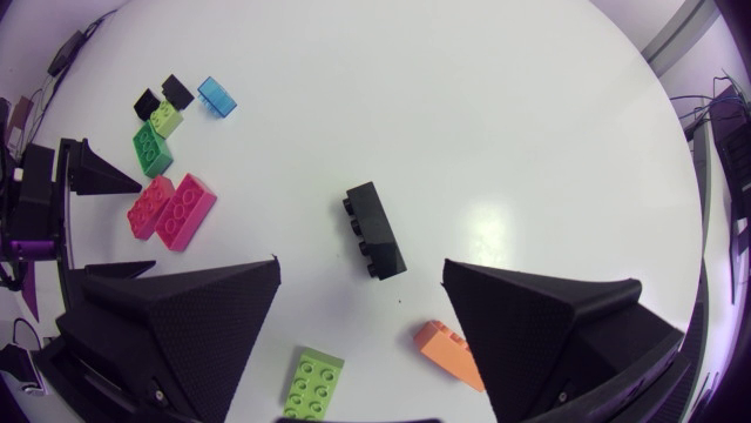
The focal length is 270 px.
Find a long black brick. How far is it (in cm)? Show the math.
Pixel: (376, 229)
Opposite edges: (356, 187), (390, 276)
Size in the image = sqrt((390 - 356)^2 + (276 - 187)^2) = 95 px
True size: about 6.2 cm
Depth = focal length * true size / size in the image = 270 * 6.2 / 95 = 17.6 cm
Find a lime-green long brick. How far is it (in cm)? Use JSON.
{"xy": [313, 382], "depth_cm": 15.8}
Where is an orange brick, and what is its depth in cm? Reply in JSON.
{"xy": [447, 351], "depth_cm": 14.9}
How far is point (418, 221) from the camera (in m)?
0.202
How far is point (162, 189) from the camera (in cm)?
19.6
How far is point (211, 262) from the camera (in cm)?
20.0
